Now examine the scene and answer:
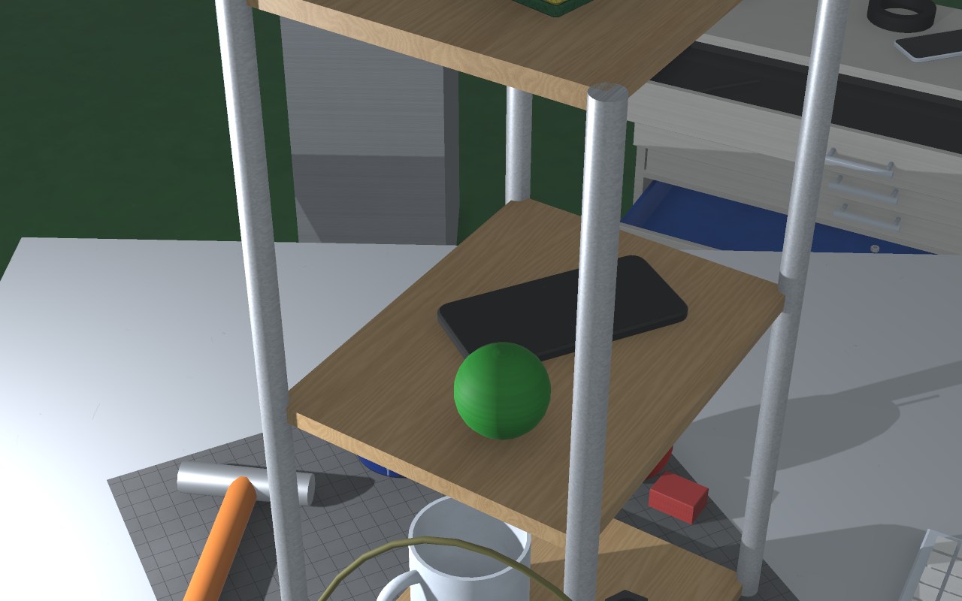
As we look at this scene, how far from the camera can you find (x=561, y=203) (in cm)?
299.6

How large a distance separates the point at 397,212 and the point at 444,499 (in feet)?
4.375

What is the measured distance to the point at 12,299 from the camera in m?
1.501

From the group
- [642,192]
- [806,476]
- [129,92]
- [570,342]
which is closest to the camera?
[570,342]

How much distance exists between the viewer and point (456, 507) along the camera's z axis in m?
1.142

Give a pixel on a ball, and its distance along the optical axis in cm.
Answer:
(502, 391), 86.5 cm

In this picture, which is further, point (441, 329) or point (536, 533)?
point (441, 329)

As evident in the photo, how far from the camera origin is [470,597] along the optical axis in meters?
1.078

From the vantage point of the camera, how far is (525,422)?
2.870 ft

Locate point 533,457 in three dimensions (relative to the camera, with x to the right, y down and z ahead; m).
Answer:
(0.030, 0.091, 0.889)

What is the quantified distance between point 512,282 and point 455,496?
7.85 inches

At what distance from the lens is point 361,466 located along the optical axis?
1307 millimetres

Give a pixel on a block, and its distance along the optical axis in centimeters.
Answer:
[678,496], 124.9 centimeters

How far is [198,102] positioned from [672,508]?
7.489 feet

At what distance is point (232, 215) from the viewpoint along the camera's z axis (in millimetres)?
2958

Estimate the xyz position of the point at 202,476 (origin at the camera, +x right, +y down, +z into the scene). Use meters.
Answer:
(-0.229, 0.145, 1.262)

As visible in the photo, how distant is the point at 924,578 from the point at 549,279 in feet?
1.340

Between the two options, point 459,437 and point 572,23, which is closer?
point 572,23

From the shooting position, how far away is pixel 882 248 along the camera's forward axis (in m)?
2.670
